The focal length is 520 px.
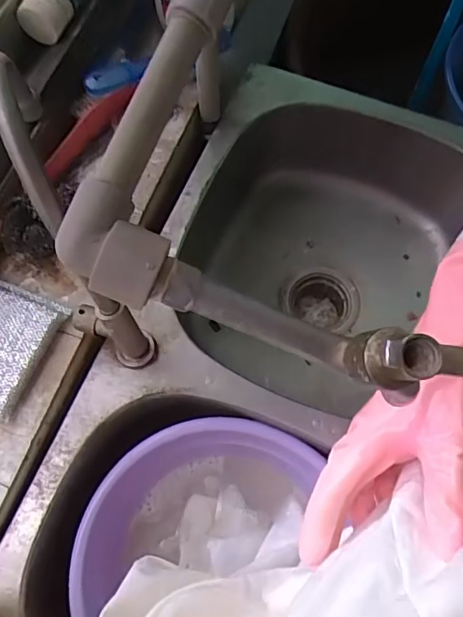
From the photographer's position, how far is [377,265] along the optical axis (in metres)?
0.745

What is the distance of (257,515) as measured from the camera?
587mm

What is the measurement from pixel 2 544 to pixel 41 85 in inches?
18.46

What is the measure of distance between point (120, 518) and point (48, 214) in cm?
38.4

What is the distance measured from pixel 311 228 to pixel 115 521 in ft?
1.539

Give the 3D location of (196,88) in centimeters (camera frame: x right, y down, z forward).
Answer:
(-4.1, -26.3, 61.2)

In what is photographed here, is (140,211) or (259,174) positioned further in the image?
(259,174)

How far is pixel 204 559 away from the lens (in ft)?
1.876

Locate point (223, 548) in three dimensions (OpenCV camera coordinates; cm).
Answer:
(-0.9, 26.7, 57.6)

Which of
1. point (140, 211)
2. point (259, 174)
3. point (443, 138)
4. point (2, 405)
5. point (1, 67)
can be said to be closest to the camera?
point (1, 67)

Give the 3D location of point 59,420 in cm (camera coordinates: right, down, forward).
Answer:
(-17.5, 11.4, 52.4)

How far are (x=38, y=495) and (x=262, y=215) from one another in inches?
18.33

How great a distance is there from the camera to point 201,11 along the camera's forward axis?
25.4 cm

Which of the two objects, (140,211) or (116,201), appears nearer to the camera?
(116,201)

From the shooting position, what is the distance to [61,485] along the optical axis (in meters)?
0.496

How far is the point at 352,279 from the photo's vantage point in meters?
0.741

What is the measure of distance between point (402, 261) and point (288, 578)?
1.540 ft

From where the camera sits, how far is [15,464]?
48.2 centimetres

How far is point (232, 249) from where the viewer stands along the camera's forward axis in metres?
0.744

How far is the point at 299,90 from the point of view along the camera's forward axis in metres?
0.653

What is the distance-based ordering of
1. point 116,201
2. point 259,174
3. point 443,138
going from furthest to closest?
point 259,174
point 443,138
point 116,201

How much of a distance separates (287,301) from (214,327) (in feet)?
0.354

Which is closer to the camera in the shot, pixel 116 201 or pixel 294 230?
pixel 116 201
